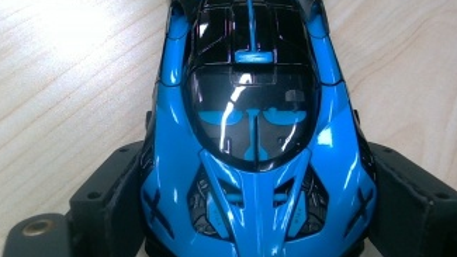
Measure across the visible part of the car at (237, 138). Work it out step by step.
Actual size ≈ 5.9 cm
Edge pixels: (145, 138), (363, 138)
Apparent size = 363 − 145 = 218 px
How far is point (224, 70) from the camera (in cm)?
8.6
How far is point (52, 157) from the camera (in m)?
0.115
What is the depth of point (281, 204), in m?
0.075
